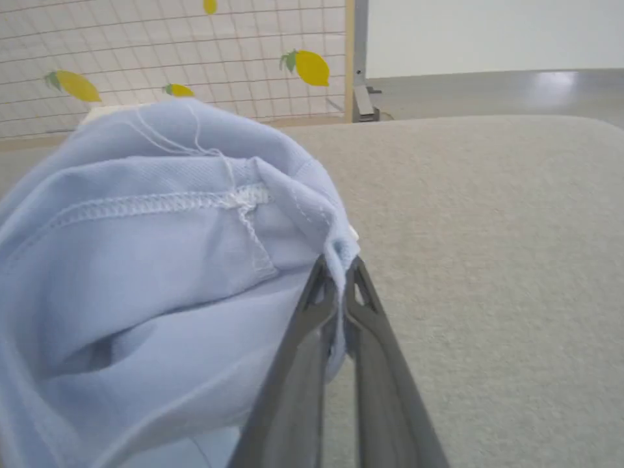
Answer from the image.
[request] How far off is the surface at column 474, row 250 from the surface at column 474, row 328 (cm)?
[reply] 7cm
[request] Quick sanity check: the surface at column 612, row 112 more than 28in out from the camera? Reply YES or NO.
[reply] YES
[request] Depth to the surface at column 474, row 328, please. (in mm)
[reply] 210mm
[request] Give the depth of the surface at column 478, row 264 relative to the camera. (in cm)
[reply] 24cm
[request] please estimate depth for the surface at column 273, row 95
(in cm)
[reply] 85cm
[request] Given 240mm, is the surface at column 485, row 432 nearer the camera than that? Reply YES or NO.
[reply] YES
